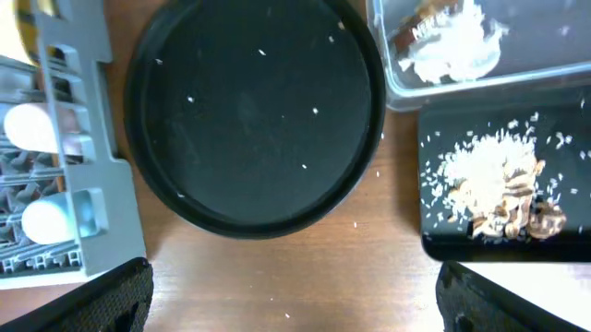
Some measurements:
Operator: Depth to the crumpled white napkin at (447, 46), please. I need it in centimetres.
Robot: Roughly 33.2 centimeters.
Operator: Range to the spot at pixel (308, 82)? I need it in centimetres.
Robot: Roughly 39.8 centimeters.
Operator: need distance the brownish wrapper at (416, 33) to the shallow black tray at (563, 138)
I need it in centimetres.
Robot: Roughly 21.2 centimeters.
